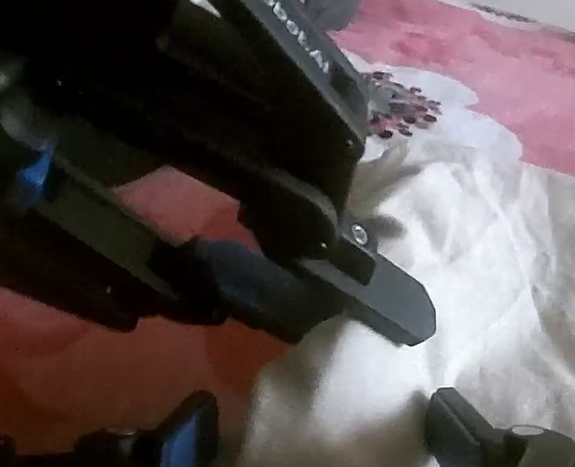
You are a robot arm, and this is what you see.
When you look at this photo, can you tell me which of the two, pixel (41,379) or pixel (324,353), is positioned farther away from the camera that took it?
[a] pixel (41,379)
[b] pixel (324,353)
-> a
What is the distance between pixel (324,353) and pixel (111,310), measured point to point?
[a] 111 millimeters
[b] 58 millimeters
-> b
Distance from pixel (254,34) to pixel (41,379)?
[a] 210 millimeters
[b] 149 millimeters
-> b
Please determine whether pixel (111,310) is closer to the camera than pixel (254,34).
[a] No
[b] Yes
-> a
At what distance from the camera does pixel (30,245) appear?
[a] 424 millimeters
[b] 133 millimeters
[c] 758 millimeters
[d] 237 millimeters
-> b
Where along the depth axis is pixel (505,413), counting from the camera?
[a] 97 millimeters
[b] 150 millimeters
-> b
